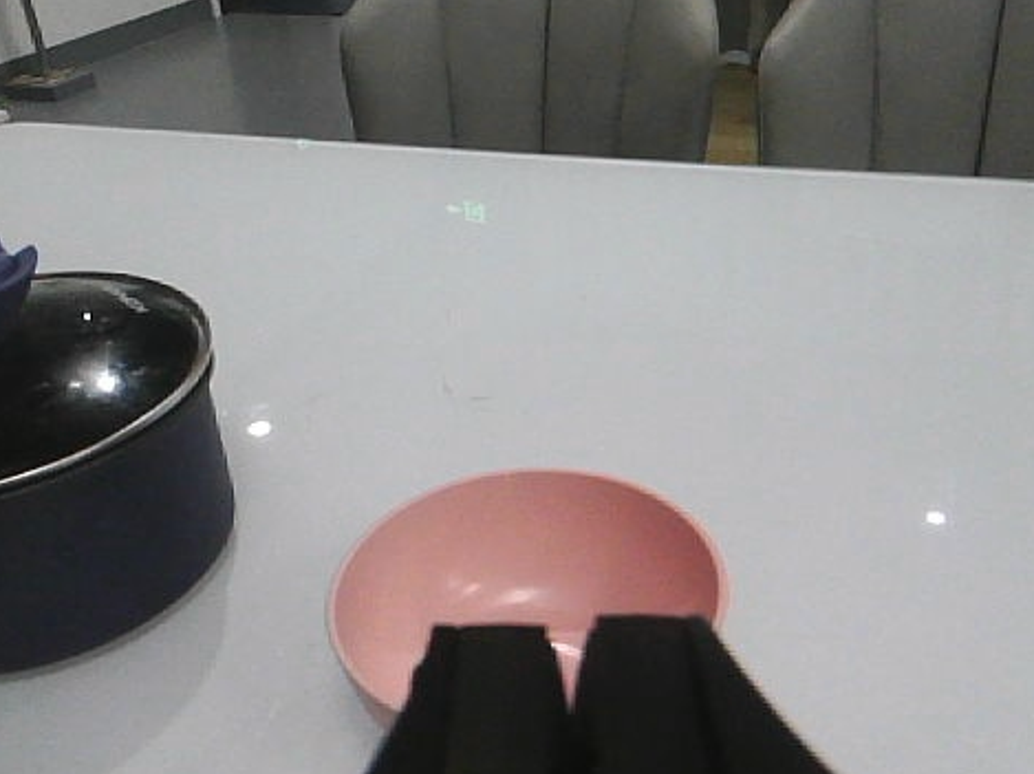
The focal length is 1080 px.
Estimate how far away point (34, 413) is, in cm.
40.9
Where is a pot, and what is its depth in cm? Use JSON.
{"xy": [38, 488], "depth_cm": 38.3}
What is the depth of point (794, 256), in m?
0.74
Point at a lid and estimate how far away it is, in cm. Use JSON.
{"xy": [102, 356], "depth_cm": 43.8}
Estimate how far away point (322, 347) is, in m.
0.65
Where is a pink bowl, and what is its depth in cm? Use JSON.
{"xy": [547, 547], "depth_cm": 42.5}
